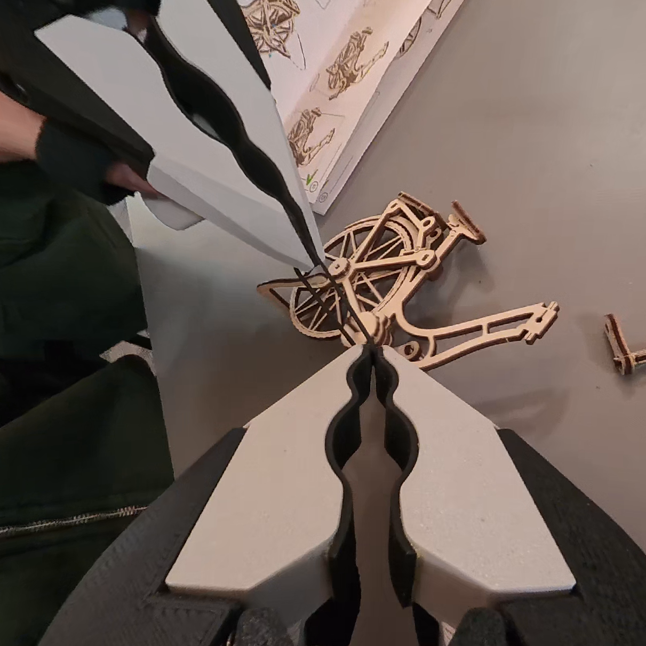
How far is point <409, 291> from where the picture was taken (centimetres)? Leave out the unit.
17.3
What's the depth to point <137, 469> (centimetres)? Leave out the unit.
30.9
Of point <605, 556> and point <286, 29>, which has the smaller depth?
point <605, 556>
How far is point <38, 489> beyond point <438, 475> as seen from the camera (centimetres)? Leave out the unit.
17.0
